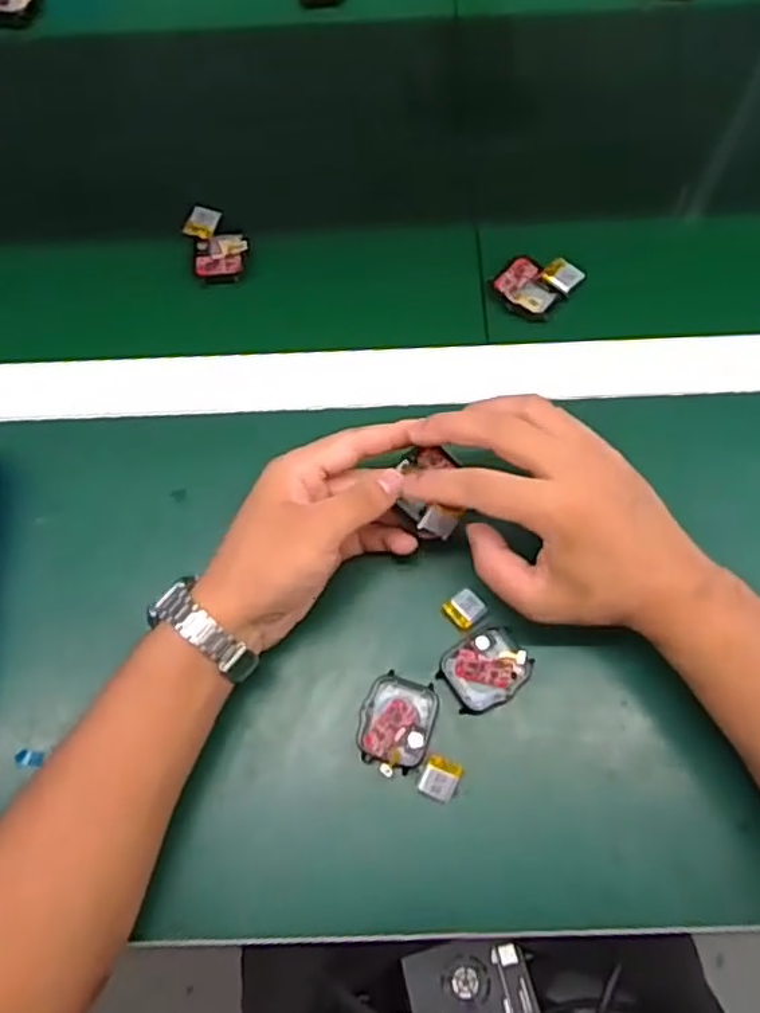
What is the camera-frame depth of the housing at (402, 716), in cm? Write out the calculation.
Edge pixels: (407, 679), (381, 769)
Physical size parallel to the image plane ≈ 5.1 cm
Size in pixels = √((407 - 381)² + (769 - 679)²) = 94 px
Focal length ≈ 780 px
Distance = focal length · physical size / size in pixels = 780 · 5.1 / 94 = 42.3 cm
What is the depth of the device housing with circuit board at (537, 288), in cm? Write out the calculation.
Edge pixels: (510, 310), (562, 258)
Physical size parallel to the image plane ≈ 4.9 cm
Size in pixels = √((562 - 510)² + (310 - 258)²) = 74 px
Distance = focal length · physical size / size in pixels = 780 · 4.9 / 74 = 51.6 cm
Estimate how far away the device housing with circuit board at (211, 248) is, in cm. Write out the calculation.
Edge pixels: (207, 207), (207, 282)
Physical size parallel to the image plane ≈ 5.2 cm
Size in pixels = 282 - 207 = 75 px
Distance = focal length · physical size / size in pixels = 780 · 5.2 / 75 = 54.1 cm
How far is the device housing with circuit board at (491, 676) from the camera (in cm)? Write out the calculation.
Edge pixels: (458, 702), (526, 651)
Physical size parallel to the image plane ≈ 4.8 cm
Size in pixels = √((526 - 458)² + (702 - 651)²) = 85 px
Distance = focal length · physical size / size in pixels = 780 · 4.8 / 85 = 44.0 cm
